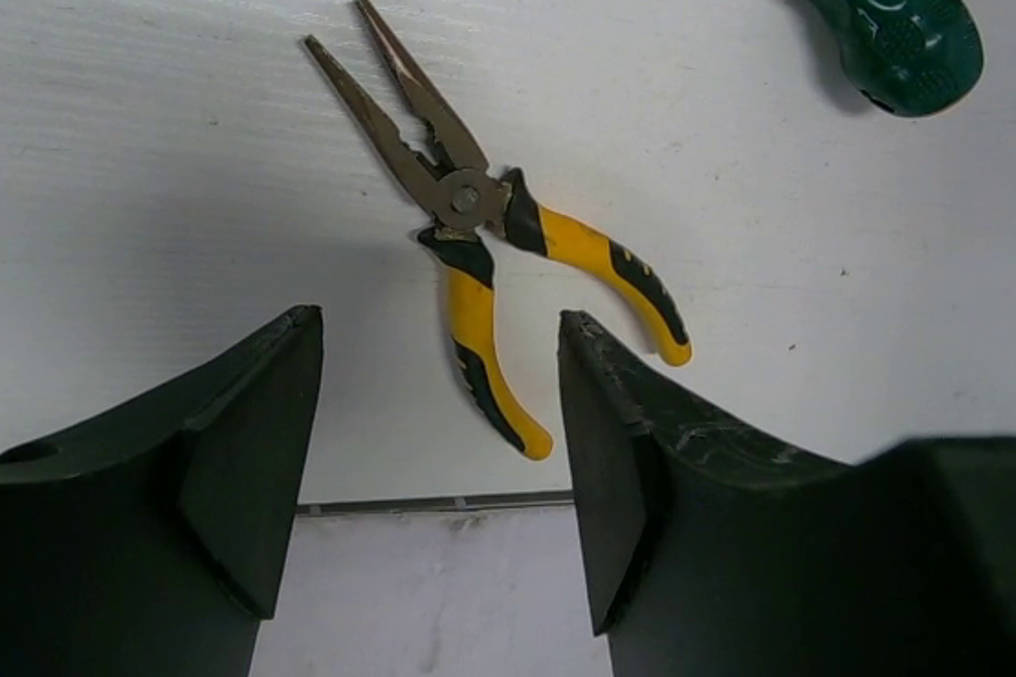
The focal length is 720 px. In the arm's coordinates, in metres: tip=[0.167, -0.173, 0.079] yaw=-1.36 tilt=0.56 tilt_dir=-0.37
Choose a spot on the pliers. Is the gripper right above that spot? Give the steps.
Pliers: pixel (453, 189)
Going straight down, the gripper lands at: (371, 210)
Gap right in the image ≈ 0.021 m
Gap up in the image ≈ 0.008 m
Image right, in the arm's axes = (cos(yaw), sin(yaw)) = (cos(-1.36), sin(-1.36)) = (0.209, -0.978)
Image up, in the arm's axes = (-sin(yaw), cos(yaw)) = (0.978, 0.209)
Move = gap right · image right + gap up · image up = 0.021 · (0.209, -0.978) + 0.008 · (0.978, 0.209) = (0.012, -0.019) m
Goal = tip + move = (0.167, -0.173) + (0.012, -0.019) = (0.179, -0.192) m
Distance to move = √(0.012² + (-0.019)²) = 0.022 m
Lined up (within 0.02 m)? 0.022 ≥ 0.02, so no
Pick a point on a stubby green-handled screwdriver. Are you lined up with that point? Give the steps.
Stubby green-handled screwdriver: pixel (906, 33)
Going straight down, the gripper lands at: (371, 210)
Gap right in the image ≈ 0.149 m
Gap up in the image ≈ 0.047 m
Image right, in the arm's axes = (cos(yaw), sin(yaw)) = (cos(-1.36), sin(-1.36)) = (0.209, -0.978)
Image up, in the arm's axes = (-sin(yaw), cos(yaw)) = (0.978, 0.209)
Move = gap right · image right + gap up · image up = 0.149 · (0.209, -0.978) + 0.047 · (0.978, 0.209) = (0.077, -0.136) m
Goal = tip + move = (0.167, -0.173) + (0.077, -0.136) = (0.244, -0.309) m
Distance to move = √(0.077² + (-0.136)²) = 0.156 m
Lined up (within 0.02 m)? 0.156 ≥ 0.02, so no
